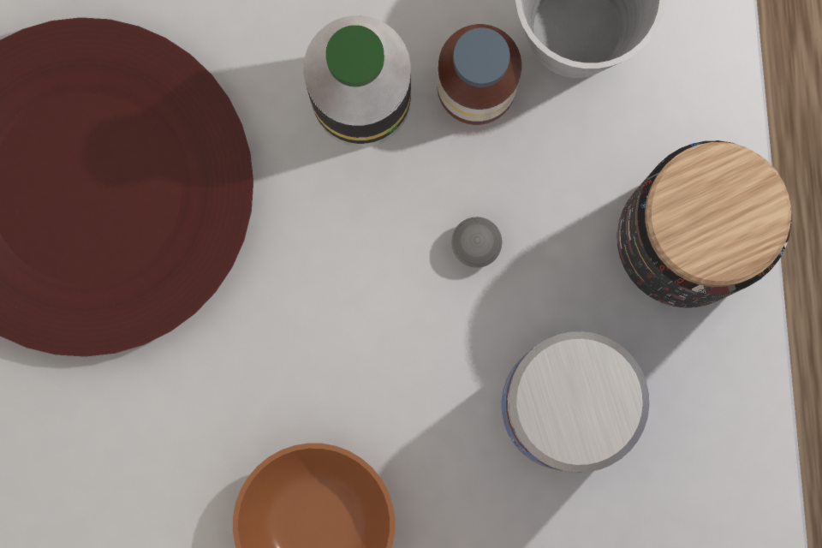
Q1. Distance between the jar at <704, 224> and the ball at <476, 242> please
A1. Approximately 16 cm.

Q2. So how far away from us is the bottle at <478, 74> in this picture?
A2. Approximately 121 cm.

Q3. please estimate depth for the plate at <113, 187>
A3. Approximately 131 cm.

